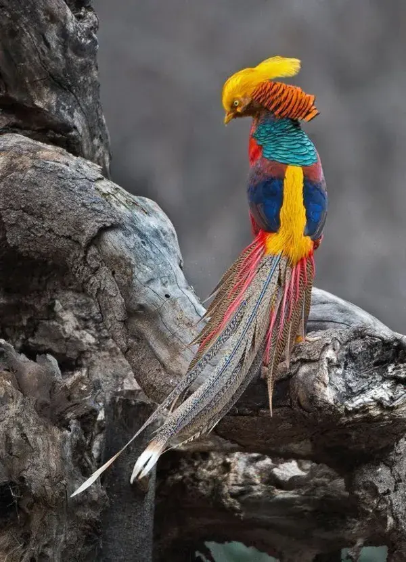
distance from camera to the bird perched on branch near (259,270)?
136cm

